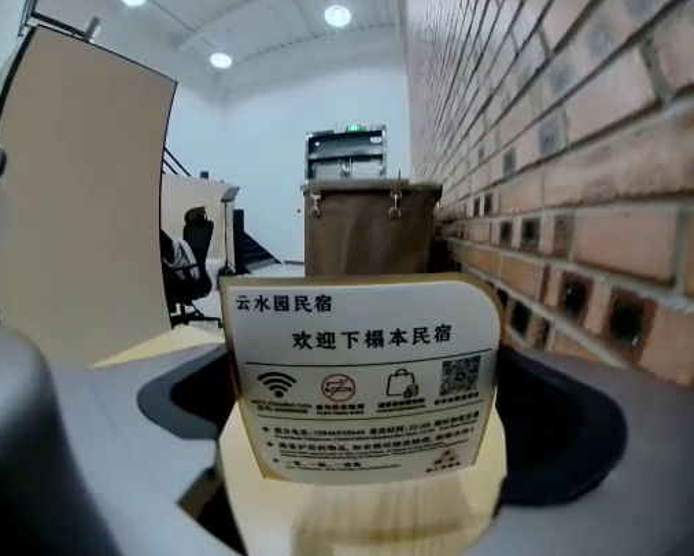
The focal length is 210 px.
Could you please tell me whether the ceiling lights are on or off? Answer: The ceiling lights are on.
What's the depth to the card at pixel [362, 368], in meters? A rough figure will do. Format: JSON Answer: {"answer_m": 0.1}
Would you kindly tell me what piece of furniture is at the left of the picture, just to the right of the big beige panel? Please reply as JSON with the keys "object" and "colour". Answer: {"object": "office chair", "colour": "black"}
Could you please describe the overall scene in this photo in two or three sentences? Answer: A white sign with Chinese text, icons and a QR code is seen up close between the dark grey jaws of a gripper, above a light wooden-looking surface. A brick-patterned wall runs along the right, and a large beige panel stands on the left. Behind them are a brown fabric bin, a black office chair and a tall white room with ceiling lights.
